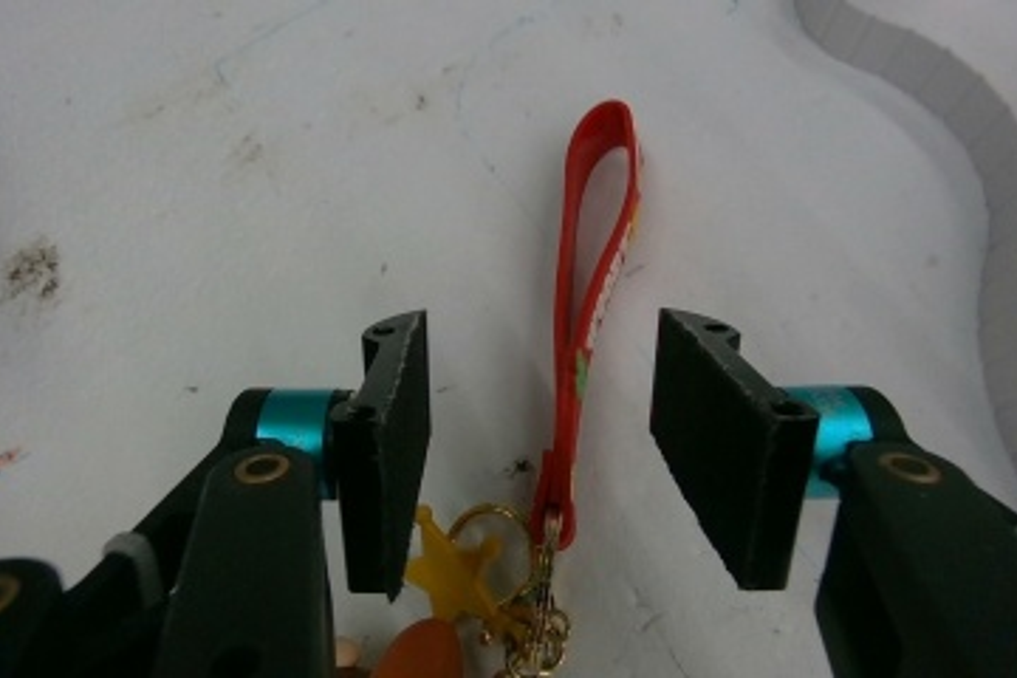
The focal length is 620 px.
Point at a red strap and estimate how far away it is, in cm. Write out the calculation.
Pixel: (603, 134)
Edges: (566, 547), (609, 102)
Size in pixels = √((609 − 566)² + (547 − 102)²) = 447 px
Real size ≈ 10.7 cm
Depth = focal length × real size ÷ size in pixels = 620 × 10.7 ÷ 447 = 14.8 cm
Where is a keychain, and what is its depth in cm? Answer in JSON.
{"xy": [526, 625], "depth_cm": 12.0}
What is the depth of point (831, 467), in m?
0.073
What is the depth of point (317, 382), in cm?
15.6
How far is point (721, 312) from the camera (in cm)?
14.8
